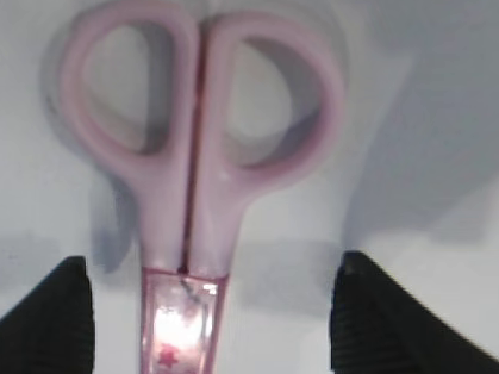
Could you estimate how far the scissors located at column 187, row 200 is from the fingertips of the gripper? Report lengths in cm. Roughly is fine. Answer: 2
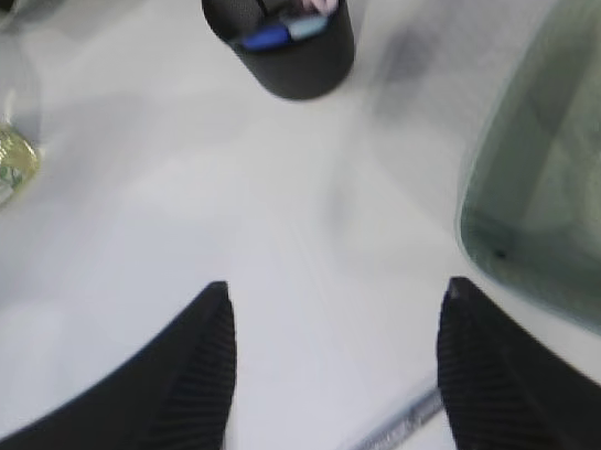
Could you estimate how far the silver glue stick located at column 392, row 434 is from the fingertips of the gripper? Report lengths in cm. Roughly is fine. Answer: 27
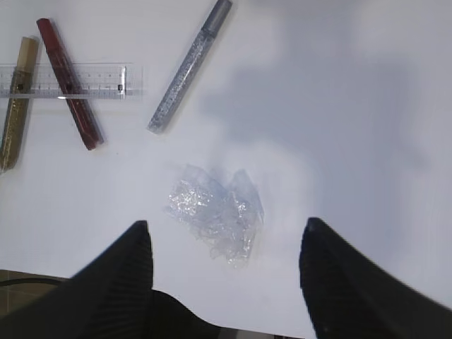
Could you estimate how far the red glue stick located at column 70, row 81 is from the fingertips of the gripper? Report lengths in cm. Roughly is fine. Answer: 26
